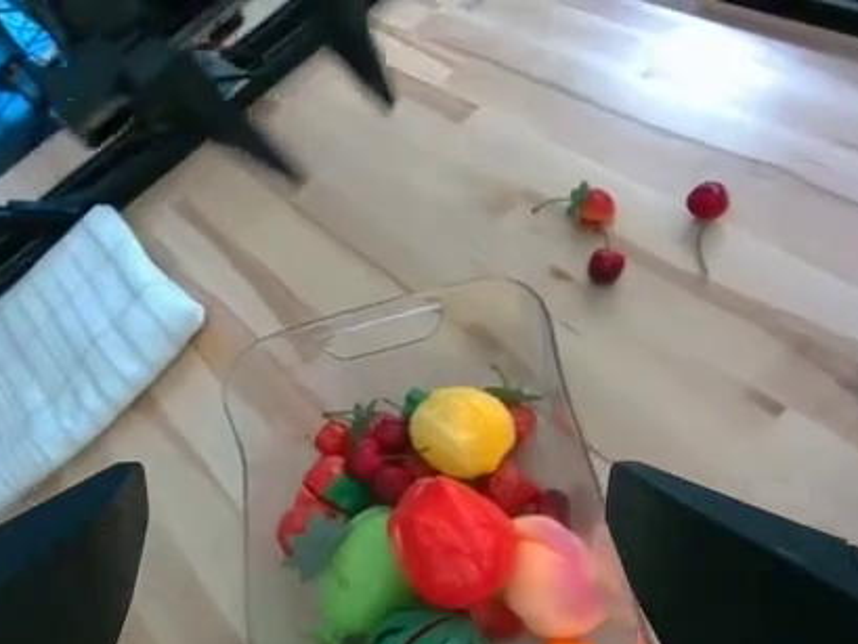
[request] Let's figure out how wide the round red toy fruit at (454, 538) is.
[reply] 0.06 metres
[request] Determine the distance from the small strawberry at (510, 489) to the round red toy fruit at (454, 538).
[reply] 0.07 metres
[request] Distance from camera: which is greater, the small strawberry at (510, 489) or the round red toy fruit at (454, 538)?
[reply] the small strawberry
